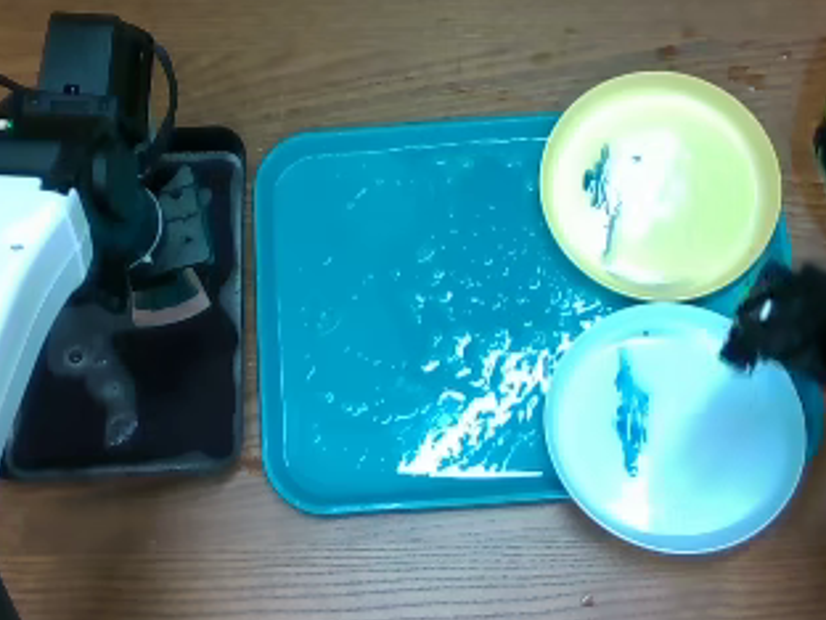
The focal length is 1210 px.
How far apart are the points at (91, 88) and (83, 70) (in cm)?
1.2
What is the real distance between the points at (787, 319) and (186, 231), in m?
0.36
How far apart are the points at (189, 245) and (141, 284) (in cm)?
4.4
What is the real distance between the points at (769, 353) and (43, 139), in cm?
39.8
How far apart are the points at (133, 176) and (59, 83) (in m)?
0.07
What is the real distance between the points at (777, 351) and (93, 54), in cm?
40.4
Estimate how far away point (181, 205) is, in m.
0.75
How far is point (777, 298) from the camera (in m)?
0.70
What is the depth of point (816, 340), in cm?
66.9
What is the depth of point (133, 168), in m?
0.62
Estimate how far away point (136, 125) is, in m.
0.67
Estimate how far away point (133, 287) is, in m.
0.75
